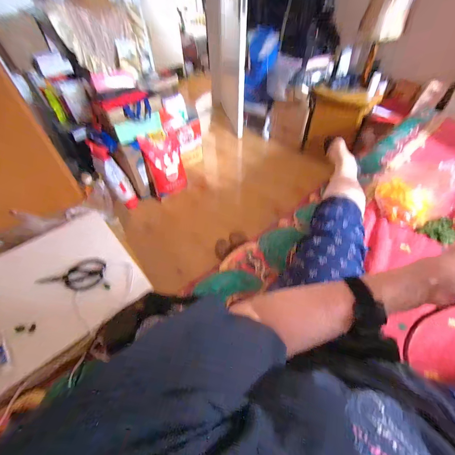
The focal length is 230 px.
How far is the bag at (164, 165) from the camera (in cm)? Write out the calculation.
Edge pixels: (141, 136), (160, 199)
Physical size ≈ 42.0 cm
Size in the image = √((160 − 141)² + (199 − 136)²) = 66 px
Depth = focal length × physical size ÷ size in the image = 230 × 42.0 ÷ 66 = 146.4 cm
